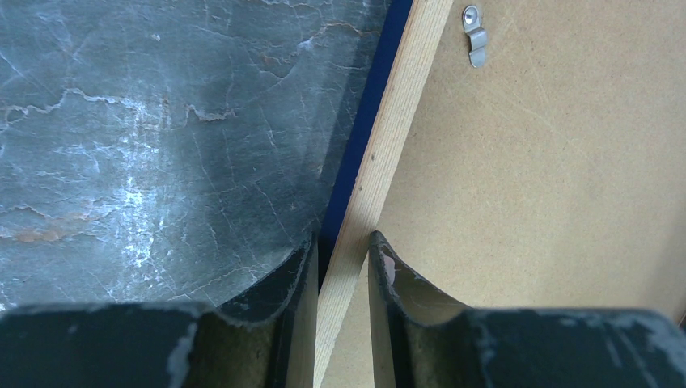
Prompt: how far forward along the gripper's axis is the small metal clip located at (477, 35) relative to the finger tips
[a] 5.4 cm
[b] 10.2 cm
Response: a

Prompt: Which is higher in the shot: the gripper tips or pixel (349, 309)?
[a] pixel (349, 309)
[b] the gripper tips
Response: b

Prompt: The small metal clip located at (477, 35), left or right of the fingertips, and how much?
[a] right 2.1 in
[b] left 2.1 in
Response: a

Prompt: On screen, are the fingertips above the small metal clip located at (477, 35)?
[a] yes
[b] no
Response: b

